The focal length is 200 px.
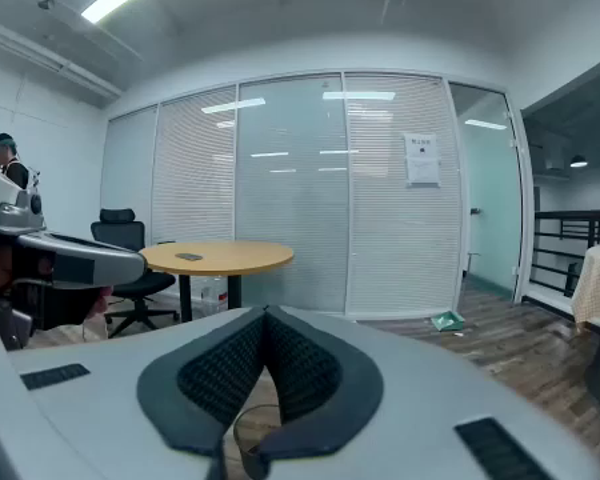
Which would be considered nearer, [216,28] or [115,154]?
[216,28]

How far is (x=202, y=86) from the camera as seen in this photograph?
5.486 ft

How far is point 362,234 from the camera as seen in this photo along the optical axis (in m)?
1.749

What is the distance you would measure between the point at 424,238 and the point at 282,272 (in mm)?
1318

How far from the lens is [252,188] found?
1.771m

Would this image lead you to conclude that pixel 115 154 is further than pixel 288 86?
Yes

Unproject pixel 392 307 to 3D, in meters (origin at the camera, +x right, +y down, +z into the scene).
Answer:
(0.853, 0.625, 1.806)

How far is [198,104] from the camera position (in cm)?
169.7

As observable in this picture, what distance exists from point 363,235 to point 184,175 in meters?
1.863

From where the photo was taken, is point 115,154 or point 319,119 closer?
point 319,119

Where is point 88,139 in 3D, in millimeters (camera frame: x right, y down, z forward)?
(-2881, -1303, 1614)

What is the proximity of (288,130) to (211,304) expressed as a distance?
6.001ft

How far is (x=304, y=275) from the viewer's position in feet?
6.033

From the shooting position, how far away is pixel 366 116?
63.33 inches

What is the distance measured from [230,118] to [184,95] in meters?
0.724

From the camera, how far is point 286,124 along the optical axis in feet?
5.482

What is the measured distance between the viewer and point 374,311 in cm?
182.5

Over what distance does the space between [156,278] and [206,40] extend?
9.216 feet

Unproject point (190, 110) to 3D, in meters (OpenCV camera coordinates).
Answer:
(-1.188, -1.425, 1.710)

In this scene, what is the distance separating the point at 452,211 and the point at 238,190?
2.010m

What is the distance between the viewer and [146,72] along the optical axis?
1678 mm
